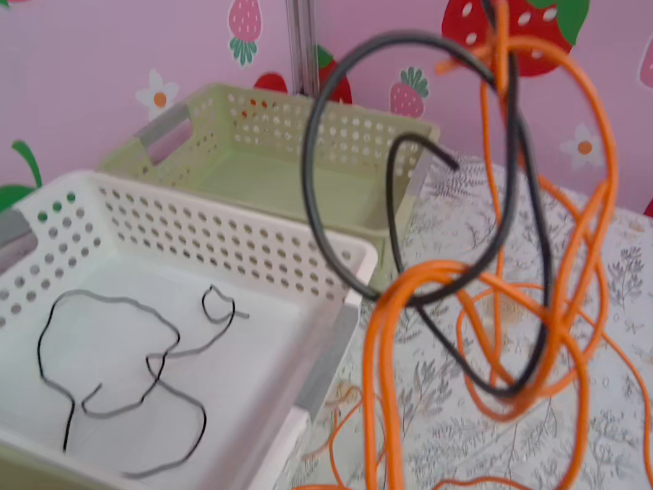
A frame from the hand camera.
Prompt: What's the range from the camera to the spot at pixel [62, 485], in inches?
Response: The depth is 8.4 inches.

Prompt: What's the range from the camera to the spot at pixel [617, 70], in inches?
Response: The depth is 19.2 inches.

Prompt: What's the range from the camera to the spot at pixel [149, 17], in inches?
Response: The depth is 22.4 inches.

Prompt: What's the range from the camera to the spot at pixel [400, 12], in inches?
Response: The depth is 25.1 inches.

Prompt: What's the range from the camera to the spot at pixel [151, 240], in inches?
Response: The depth is 17.0 inches.

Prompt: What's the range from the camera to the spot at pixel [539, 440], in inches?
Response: The depth is 11.1 inches.

